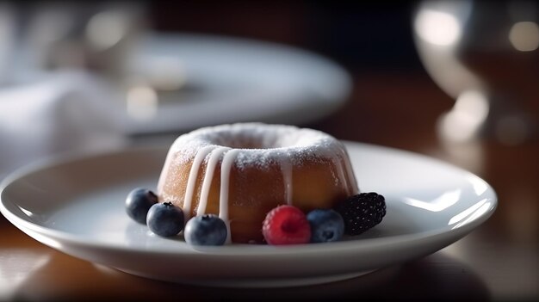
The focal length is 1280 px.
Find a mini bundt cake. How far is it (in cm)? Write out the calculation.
Pixel: (255, 173)
Endpoints: (158, 180), (351, 169)
Size in pixels = √((351 − 158)² + (180 − 169)²) = 193 px
True size ≈ 8.3 cm
Depth = focal length × true size / size in pixels = 1280 × 8.3 / 193 = 55.0 cm
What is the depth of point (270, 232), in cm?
51.3
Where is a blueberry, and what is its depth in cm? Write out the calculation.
Pixel: (205, 231)
Endpoints: (183, 231), (226, 230)
Size in pixels = √((226 − 183)² + (231 − 230)²) = 43 px
True size ≈ 1.7 cm
Depth = focal length × true size / size in pixels = 1280 × 1.7 / 43 = 50.6 cm
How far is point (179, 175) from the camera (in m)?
0.56
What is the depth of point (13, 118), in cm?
68.3
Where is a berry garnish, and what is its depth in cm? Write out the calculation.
Pixel: (362, 212)
Endpoints: (344, 221), (385, 200)
Size in pixels = √((385 − 344)² + (221 − 200)²) = 46 px
True size ≈ 1.9 cm
Depth = focal length × true size / size in pixels = 1280 × 1.9 / 46 = 52.9 cm
